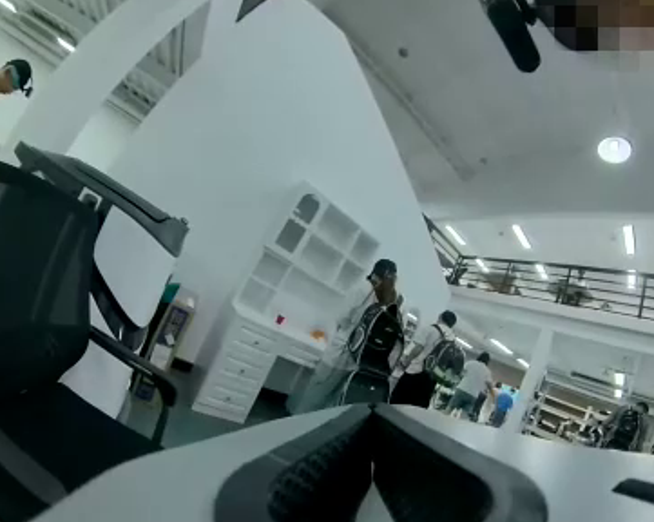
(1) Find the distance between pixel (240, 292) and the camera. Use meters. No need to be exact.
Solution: Along the camera's viewing axis, pixel (240, 292) is 2.05 meters out.
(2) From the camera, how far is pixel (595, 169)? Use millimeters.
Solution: Pixel (595, 169) has a depth from the camera of 3839 millimeters.
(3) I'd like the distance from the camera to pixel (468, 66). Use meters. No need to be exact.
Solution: The camera sees pixel (468, 66) at a depth of 4.03 meters.
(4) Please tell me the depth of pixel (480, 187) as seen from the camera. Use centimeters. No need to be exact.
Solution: Pixel (480, 187) is at a depth of 620 centimeters.
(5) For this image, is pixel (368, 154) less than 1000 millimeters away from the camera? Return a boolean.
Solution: False
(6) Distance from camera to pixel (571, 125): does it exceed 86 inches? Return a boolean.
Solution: True
